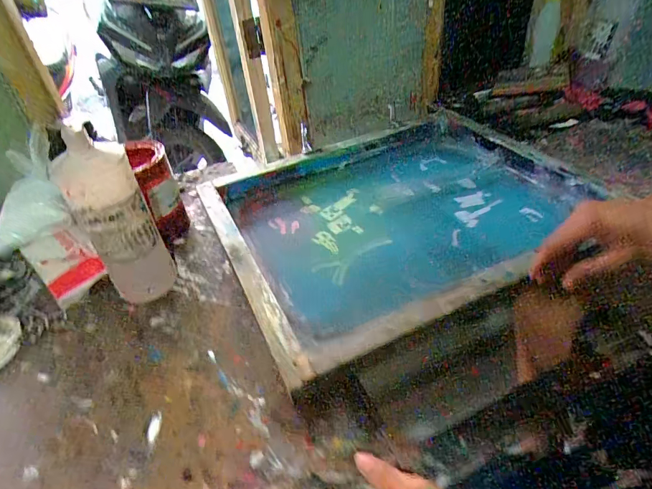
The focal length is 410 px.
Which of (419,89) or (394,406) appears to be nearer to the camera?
(394,406)

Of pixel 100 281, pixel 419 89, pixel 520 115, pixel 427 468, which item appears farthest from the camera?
pixel 419 89

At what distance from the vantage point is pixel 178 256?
2.043 ft

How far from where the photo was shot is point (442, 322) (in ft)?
1.468

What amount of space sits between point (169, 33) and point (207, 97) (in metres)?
0.274

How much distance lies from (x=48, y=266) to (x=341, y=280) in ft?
1.494

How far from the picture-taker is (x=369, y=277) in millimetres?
573

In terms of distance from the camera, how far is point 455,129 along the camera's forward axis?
2.670 ft

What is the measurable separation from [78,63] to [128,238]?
78.83 inches

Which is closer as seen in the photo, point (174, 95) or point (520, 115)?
point (520, 115)

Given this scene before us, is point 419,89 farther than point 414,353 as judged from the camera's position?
Yes

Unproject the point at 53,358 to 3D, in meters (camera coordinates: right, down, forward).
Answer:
(-0.335, 0.141, 0.502)

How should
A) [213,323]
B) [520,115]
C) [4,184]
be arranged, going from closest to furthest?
[213,323]
[4,184]
[520,115]

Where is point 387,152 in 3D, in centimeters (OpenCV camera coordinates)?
(12.2, -18.2, 80.2)

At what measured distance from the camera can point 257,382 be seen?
0.456 meters

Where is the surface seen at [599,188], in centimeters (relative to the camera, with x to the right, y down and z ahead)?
(41.1, -8.4, 61.1)

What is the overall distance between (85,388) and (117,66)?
1.305 m

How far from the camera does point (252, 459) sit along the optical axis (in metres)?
0.395

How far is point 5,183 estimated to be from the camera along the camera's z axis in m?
0.713

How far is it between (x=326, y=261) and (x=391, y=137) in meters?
0.347

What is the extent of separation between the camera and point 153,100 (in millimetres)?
1531

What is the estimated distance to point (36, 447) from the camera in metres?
0.417

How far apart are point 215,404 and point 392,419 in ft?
0.623
